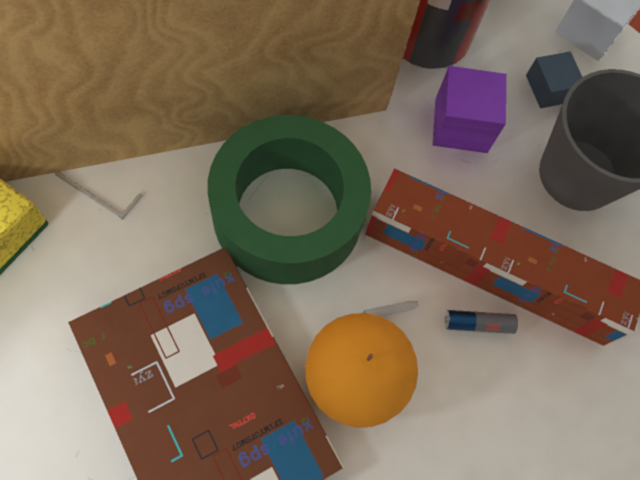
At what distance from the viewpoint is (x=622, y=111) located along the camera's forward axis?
513mm

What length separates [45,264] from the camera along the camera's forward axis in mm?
485

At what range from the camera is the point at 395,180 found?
0.478 metres

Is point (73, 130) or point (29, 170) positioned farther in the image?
point (29, 170)

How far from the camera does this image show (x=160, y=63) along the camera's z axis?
1.392ft

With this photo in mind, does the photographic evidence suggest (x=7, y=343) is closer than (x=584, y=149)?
Yes

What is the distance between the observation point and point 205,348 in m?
0.451

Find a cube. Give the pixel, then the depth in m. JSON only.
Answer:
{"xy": [470, 109], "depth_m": 0.505}

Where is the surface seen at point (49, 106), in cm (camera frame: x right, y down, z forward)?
(-17.6, -8.7, 43.6)

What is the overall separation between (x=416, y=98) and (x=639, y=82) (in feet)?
0.551

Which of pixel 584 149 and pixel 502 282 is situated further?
pixel 584 149

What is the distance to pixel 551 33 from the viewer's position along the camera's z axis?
0.594 m

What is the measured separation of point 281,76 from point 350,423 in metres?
0.240

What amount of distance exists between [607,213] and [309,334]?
25.7 cm

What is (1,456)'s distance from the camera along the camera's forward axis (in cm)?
43.6

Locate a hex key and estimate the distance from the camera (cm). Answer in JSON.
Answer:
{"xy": [98, 199], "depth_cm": 50.3}

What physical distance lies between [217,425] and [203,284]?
96mm

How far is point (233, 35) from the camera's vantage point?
41.7 cm

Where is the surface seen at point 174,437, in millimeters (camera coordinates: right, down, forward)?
(-93, 126, 429)
